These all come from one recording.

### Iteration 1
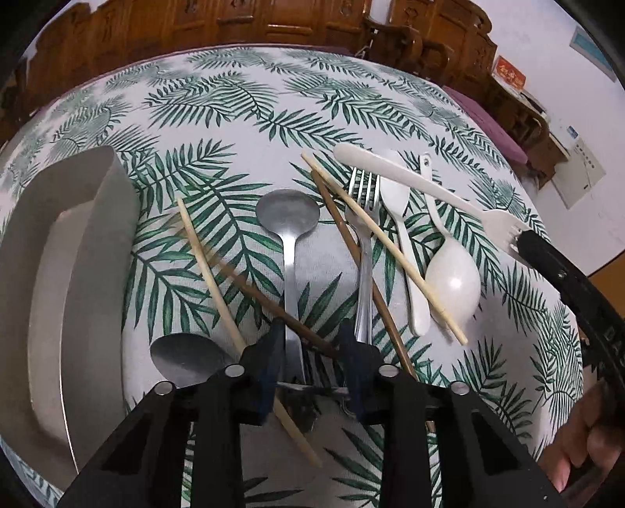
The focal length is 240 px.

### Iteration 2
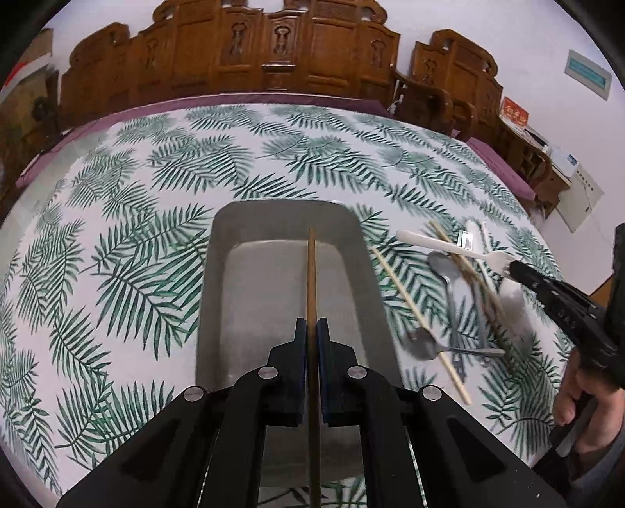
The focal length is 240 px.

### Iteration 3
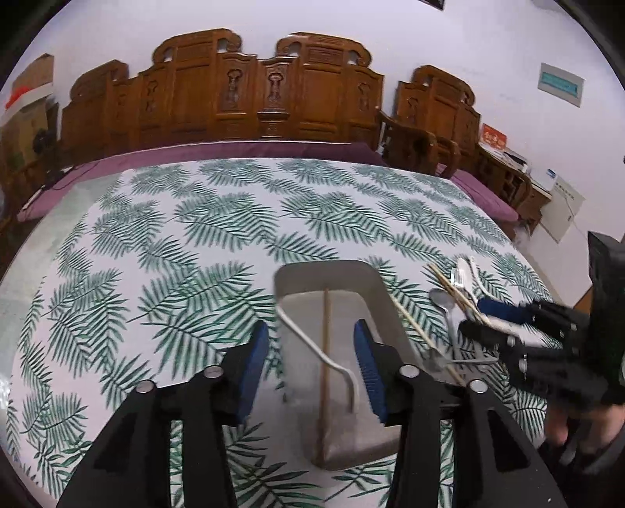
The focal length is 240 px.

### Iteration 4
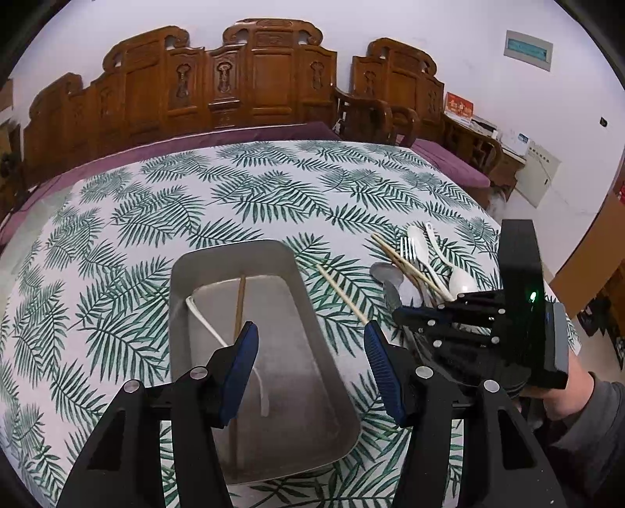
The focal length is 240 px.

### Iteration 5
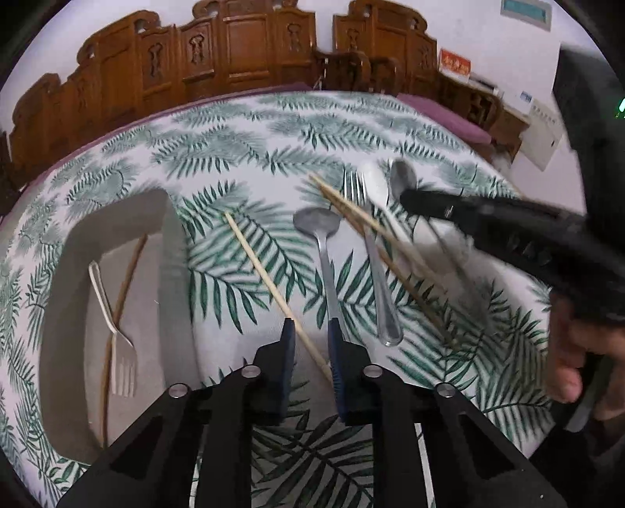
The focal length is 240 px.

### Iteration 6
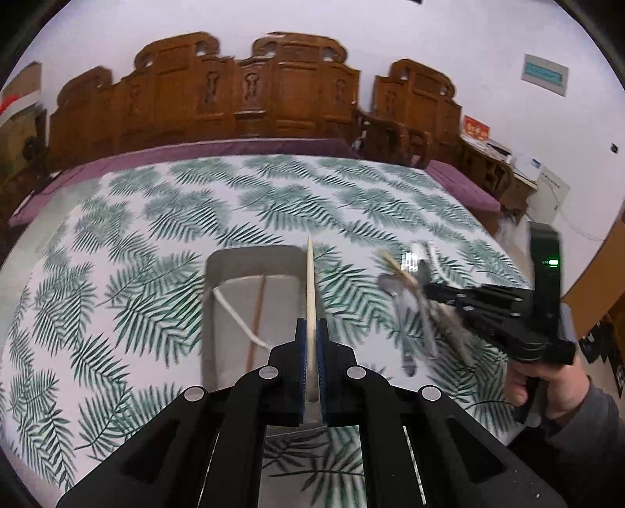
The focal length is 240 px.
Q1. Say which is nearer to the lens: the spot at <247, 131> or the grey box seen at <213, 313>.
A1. The grey box seen at <213, 313>.

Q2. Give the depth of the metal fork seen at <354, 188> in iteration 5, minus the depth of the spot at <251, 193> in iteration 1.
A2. 9.4 cm.

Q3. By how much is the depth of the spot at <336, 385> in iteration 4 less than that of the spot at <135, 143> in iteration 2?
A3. 18.2 cm.

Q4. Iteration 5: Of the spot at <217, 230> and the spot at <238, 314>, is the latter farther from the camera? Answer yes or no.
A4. No.

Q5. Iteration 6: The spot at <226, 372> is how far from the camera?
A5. Around 22.2 cm.

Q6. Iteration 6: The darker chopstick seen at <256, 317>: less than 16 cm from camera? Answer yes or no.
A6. No.

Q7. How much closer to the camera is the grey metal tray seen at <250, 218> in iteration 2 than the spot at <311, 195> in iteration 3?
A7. 27.8 cm.

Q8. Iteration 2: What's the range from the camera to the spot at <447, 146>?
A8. Around 53.4 cm.

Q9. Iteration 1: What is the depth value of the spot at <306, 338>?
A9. Around 13.1 cm.

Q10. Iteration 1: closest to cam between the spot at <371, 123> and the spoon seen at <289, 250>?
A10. The spoon seen at <289, 250>.

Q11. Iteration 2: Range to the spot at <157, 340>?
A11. Around 16.8 cm.

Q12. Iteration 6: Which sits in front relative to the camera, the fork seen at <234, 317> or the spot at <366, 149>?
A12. The fork seen at <234, 317>.

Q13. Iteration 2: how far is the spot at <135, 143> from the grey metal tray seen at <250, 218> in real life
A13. Around 40.5 cm.

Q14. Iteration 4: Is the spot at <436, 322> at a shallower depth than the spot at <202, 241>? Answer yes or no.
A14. Yes.

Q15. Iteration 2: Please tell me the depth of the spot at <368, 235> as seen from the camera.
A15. Around 27.1 cm.

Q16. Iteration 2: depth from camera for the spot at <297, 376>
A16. Around 7.3 cm.

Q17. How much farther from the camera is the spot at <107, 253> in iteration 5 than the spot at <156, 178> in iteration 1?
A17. 2.6 cm.

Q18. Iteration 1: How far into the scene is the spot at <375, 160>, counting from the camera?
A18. Around 12.8 cm.

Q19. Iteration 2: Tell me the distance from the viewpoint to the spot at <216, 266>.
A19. Around 19.0 cm.

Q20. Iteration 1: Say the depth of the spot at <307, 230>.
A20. Around 15.8 cm.

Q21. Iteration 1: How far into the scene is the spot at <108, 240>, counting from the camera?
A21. Around 10.1 cm.

